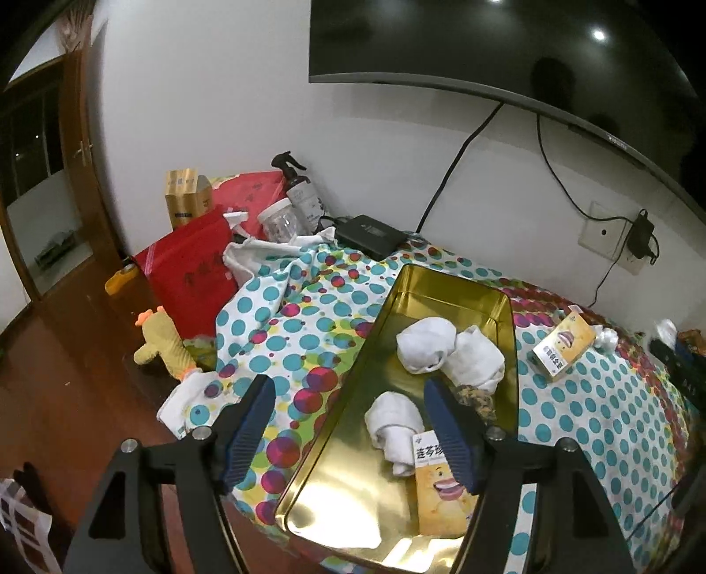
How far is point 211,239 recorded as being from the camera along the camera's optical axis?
14.78 inches

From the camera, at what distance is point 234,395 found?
25.5 centimetres

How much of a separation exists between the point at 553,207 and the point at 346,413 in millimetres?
463

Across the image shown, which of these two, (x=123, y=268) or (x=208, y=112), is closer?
(x=208, y=112)

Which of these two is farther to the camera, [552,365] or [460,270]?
[460,270]

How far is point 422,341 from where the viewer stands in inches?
10.28

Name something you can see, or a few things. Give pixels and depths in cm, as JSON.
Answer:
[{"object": "black flat box", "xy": [371, 230], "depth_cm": 49.5}, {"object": "long gold rectangular metal tray", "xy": [441, 283], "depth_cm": 35.8}]

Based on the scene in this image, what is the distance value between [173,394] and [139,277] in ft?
5.215

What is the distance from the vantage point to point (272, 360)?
0.971 feet

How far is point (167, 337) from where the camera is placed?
16.49 inches

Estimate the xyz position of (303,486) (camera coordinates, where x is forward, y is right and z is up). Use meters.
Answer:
(0.186, -0.037, -0.151)

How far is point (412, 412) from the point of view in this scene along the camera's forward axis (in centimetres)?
21.3

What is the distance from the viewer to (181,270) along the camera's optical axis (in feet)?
1.087

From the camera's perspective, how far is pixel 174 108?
574 millimetres

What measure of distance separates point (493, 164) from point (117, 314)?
182.8cm

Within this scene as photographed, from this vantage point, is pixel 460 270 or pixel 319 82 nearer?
pixel 319 82

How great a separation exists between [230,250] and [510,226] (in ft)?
1.608

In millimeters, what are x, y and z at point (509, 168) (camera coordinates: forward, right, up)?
(357, 272, 230)
